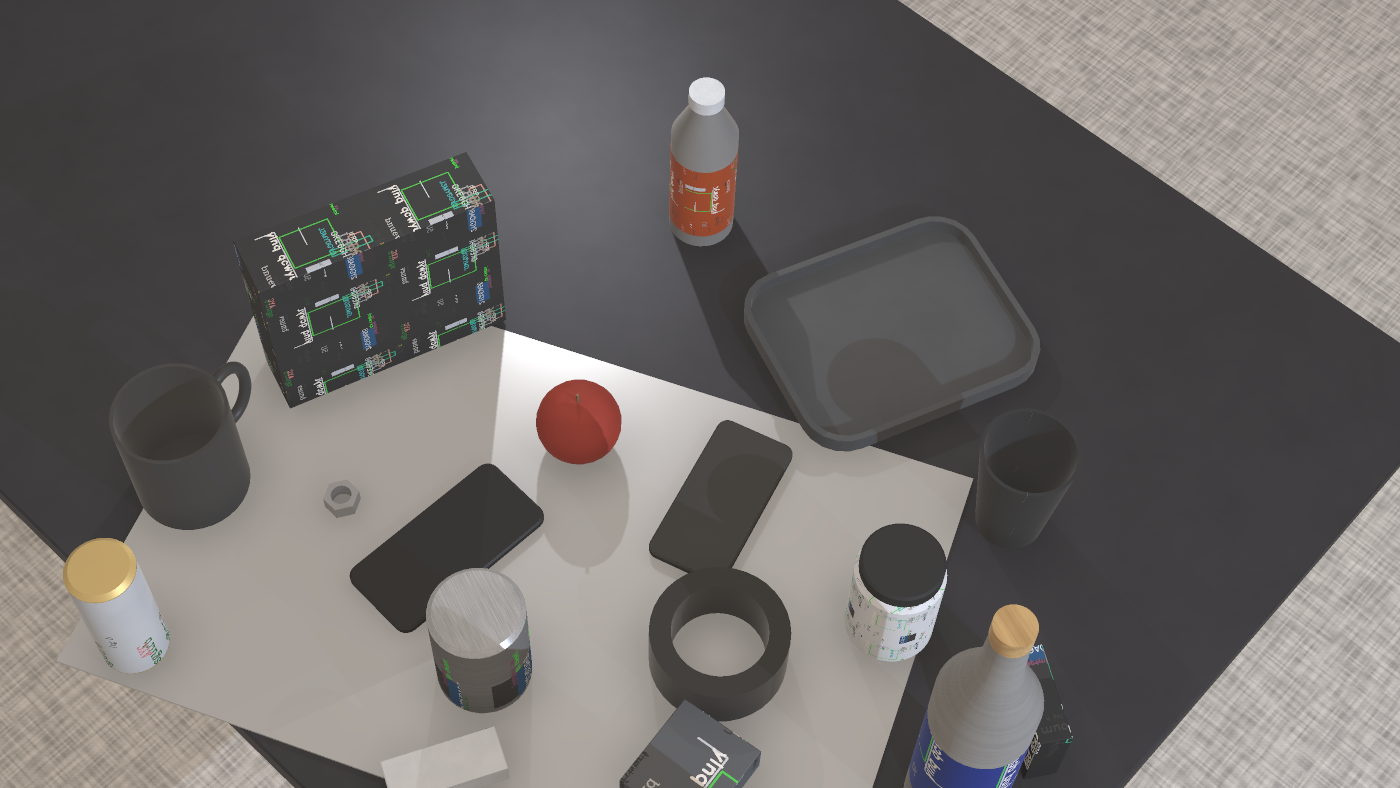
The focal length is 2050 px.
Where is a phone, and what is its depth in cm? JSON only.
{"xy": [721, 499], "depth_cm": 168.0}
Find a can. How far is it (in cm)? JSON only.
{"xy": [480, 639], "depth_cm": 149.7}
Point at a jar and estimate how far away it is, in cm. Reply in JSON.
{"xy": [895, 592], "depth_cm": 152.6}
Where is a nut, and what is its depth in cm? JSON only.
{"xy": [338, 490], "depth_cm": 167.6}
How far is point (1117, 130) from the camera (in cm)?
287.0
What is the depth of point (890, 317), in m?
1.78
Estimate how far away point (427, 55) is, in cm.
193.4
